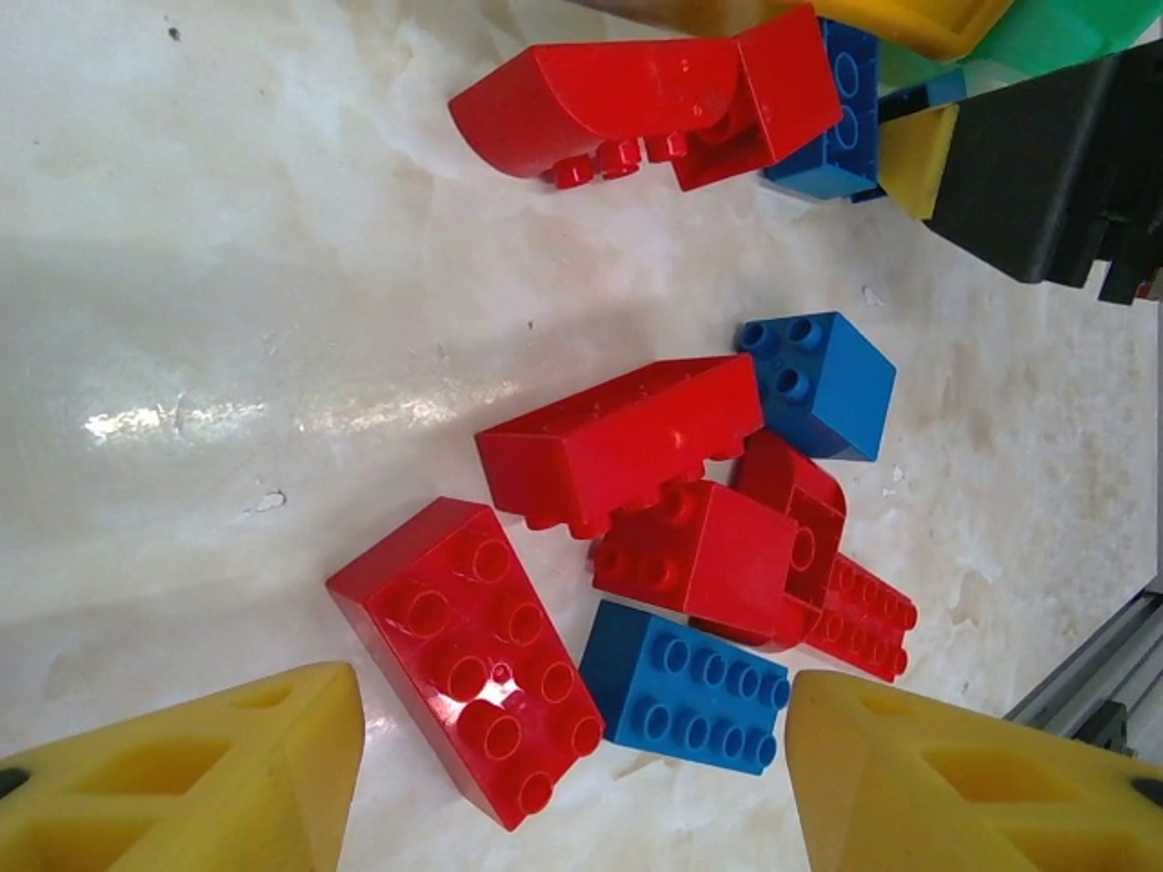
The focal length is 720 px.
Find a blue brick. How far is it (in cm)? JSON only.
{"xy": [687, 687], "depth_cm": 18.2}
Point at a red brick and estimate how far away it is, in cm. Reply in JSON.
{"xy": [469, 654], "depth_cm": 13.9}
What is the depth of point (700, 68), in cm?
16.2
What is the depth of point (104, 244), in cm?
11.7
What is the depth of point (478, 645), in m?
0.142
